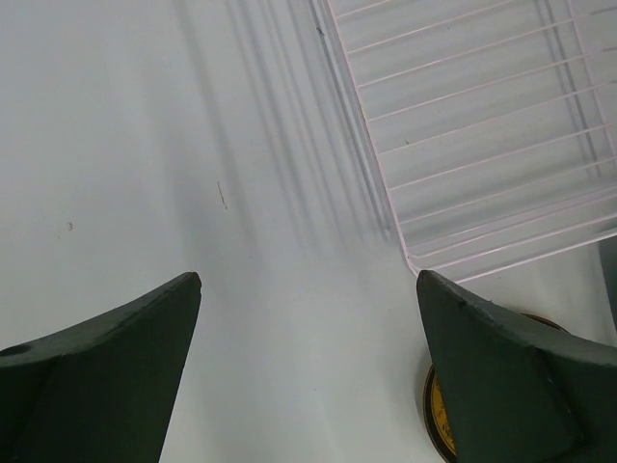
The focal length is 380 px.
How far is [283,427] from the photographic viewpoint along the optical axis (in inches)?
12.82

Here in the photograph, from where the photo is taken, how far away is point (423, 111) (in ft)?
1.075

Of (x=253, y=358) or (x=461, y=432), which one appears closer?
(x=461, y=432)

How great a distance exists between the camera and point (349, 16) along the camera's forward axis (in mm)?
330

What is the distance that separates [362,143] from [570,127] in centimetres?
18.3

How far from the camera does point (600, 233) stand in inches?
12.80

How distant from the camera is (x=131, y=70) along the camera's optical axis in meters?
0.331

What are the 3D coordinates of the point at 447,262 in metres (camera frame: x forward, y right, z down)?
(0.326, 0.120, 0.031)

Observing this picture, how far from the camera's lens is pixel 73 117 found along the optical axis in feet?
1.085

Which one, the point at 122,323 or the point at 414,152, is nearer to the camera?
the point at 122,323

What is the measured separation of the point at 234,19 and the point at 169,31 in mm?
59

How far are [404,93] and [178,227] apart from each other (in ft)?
0.749

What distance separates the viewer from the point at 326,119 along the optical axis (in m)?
0.328

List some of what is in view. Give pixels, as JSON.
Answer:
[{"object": "clear ribbed dish rack", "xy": [482, 126]}]

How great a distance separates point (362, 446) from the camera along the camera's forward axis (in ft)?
1.067

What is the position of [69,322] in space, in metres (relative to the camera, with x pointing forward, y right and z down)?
(0.328, -0.210, 0.084)

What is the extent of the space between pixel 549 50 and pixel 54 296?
0.484 m
